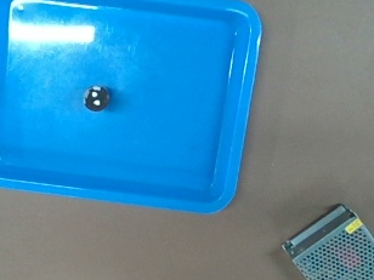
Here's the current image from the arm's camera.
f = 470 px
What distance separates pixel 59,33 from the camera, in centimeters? About 58.3 cm.
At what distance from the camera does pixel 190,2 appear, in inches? About 22.3 in.
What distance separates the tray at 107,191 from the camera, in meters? About 0.594 m.
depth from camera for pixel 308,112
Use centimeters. About 62.9 cm.
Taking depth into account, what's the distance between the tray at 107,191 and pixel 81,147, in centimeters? About 6.7 cm.
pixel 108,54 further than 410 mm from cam Yes.
